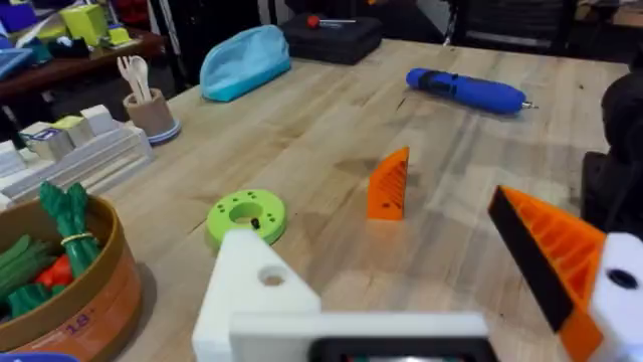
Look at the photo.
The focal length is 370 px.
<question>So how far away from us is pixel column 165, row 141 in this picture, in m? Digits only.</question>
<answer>0.591</answer>
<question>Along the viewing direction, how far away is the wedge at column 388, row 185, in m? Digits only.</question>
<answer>0.390</answer>
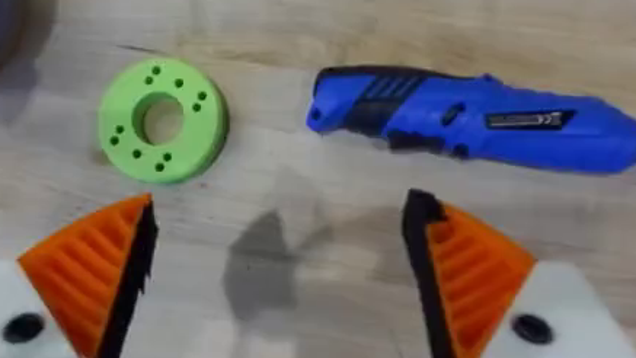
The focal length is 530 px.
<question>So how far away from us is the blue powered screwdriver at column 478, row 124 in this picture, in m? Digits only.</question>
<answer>0.327</answer>
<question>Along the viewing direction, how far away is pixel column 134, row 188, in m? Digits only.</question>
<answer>0.373</answer>
